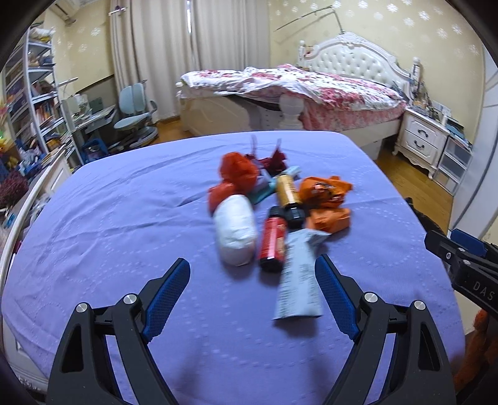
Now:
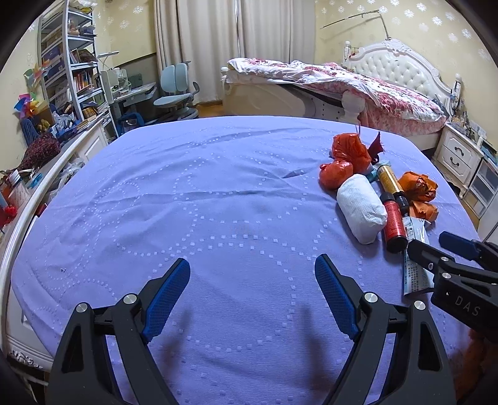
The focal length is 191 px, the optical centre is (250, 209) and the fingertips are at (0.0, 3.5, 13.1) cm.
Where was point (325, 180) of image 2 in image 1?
[210, 204]
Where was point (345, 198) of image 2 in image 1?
[216, 223]
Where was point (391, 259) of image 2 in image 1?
[268, 280]
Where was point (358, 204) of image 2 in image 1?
[221, 229]
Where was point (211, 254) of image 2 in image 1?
[114, 279]
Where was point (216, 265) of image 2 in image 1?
[115, 289]
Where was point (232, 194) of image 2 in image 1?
[134, 228]
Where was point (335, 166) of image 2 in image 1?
[219, 188]
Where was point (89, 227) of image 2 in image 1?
[48, 262]
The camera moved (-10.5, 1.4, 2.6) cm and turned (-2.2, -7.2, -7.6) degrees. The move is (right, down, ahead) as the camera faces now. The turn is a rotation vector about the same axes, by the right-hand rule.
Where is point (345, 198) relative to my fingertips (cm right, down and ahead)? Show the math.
Match in image 1: (216, 223)
Lens distortion: too large to triangulate
Depth ≈ 17.2 cm
Right of the camera ≈ 9.3 cm
Down from the camera ≈ -1.1 cm
Offset = (right, down, depth) - fingertips = (9.3, -1.1, 17.2) - (0.0, 3.5, 13.1) = (9.3, -4.6, 4.1) cm
Between the fingers? no
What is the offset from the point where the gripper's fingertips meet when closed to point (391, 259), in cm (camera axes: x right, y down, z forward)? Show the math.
Match in image 1: (268, 280)
Lens distortion: too large to triangulate
Depth ≈ 14.0 cm
Right of the camera ≈ 13.3 cm
Down from the camera ≈ 4.7 cm
Offset = (right, down, depth) - fingertips = (13.3, 4.7, 14.0) - (0.0, 3.5, 13.1) = (13.3, 1.2, 0.9) cm
Between the fingers? no
